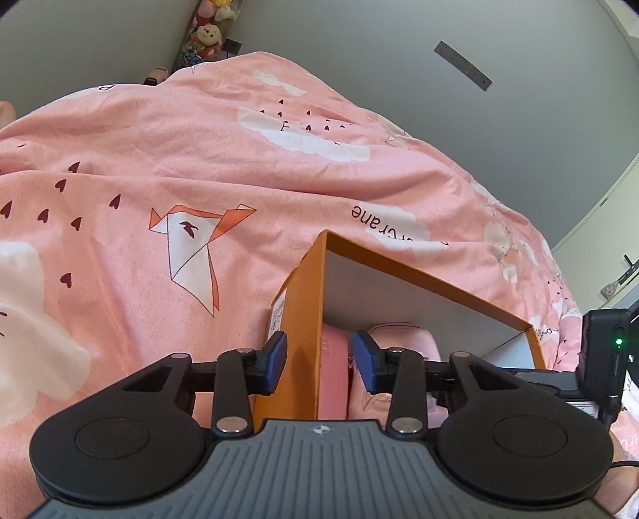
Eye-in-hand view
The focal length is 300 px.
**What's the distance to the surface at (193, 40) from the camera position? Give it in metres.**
Approximately 1.287 m

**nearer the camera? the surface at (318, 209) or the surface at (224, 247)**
The surface at (224, 247)

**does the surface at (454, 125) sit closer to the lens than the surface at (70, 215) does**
Nope

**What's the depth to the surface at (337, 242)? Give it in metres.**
Approximately 0.214 m

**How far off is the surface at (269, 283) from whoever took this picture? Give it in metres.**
Approximately 0.292 m

